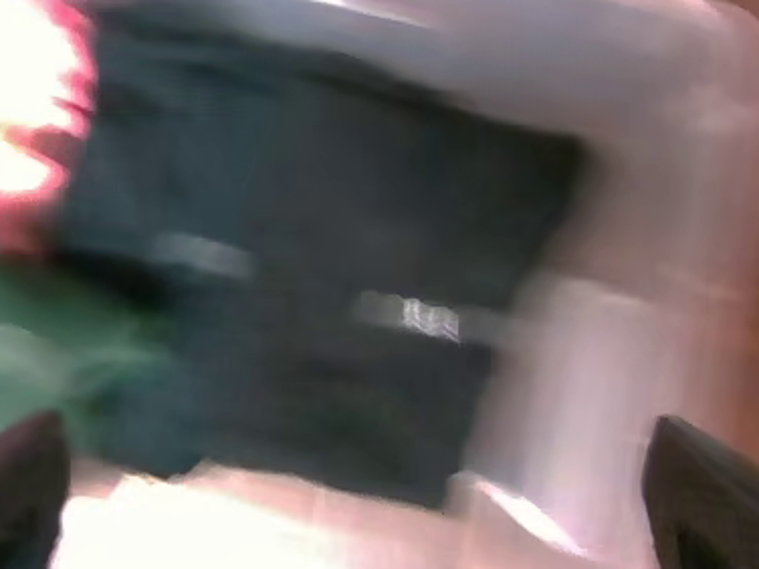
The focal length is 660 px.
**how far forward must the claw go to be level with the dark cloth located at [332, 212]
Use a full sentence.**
The approach depth from the fingertips to the dark cloth located at [332, 212] is about 0.177m.

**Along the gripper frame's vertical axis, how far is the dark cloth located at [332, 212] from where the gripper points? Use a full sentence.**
In the tool frame, the vertical correction needed to align with the dark cloth located at [332, 212] is 0.036m down.

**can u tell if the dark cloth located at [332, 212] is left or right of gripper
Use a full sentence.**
Compared with the jaws, the dark cloth located at [332, 212] is off to the left.

